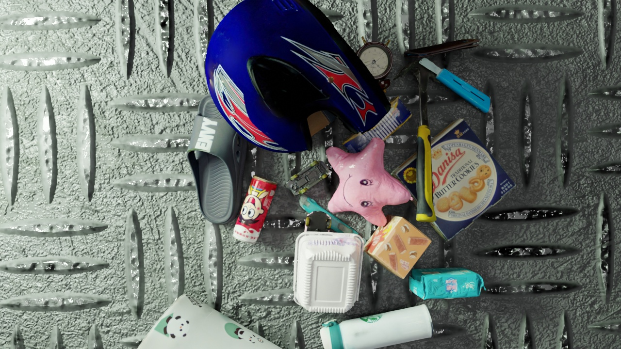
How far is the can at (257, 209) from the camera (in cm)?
90.9
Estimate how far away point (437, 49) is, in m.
0.879
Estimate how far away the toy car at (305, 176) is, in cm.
91.9
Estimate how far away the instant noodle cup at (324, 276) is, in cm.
88.7
